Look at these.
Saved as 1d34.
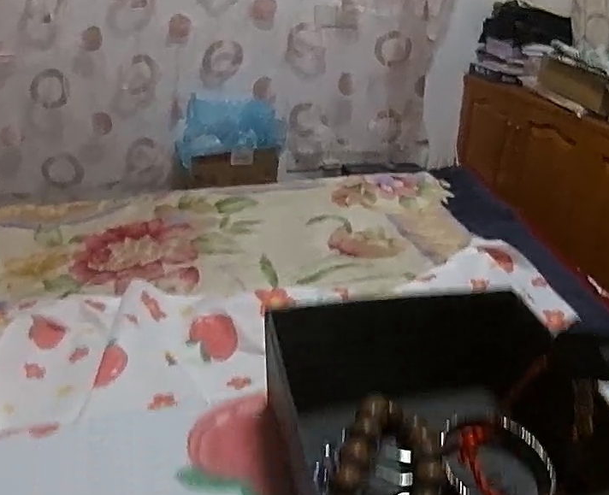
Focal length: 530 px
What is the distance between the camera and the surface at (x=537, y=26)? About 182 cm from the camera.
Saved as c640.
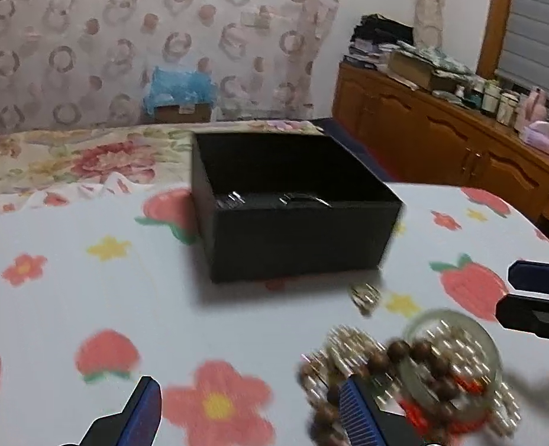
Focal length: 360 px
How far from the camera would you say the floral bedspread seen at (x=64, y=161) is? That's 101 cm.
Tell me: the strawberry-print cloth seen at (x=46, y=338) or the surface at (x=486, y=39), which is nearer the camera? Closer: the strawberry-print cloth seen at (x=46, y=338)
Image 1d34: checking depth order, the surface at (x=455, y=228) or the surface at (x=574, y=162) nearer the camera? The surface at (x=455, y=228) is closer.
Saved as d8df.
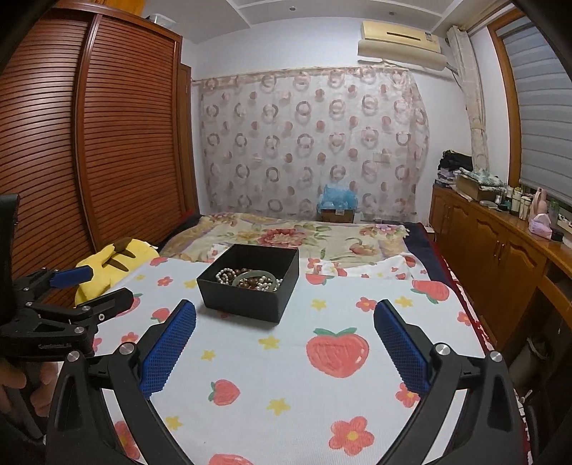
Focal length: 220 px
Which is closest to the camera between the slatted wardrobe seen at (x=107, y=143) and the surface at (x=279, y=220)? The slatted wardrobe seen at (x=107, y=143), it seems.
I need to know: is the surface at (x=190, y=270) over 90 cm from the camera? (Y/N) N.
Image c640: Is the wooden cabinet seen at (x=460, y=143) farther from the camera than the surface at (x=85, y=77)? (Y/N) N.
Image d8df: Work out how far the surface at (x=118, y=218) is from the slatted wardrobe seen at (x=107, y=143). Best guess: 37 cm.
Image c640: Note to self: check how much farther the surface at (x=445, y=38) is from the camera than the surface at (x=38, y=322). Something like 166 cm.
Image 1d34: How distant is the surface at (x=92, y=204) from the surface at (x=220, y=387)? It comes to 77 cm.
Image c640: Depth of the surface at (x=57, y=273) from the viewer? I'd estimate 22 cm.
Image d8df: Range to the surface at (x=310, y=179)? 209 cm or so.
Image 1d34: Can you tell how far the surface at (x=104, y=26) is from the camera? Approximately 168 cm.
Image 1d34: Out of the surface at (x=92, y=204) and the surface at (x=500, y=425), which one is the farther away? It's the surface at (x=92, y=204).
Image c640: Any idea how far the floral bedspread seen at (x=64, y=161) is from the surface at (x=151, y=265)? Roughly 100 cm in a straight line.
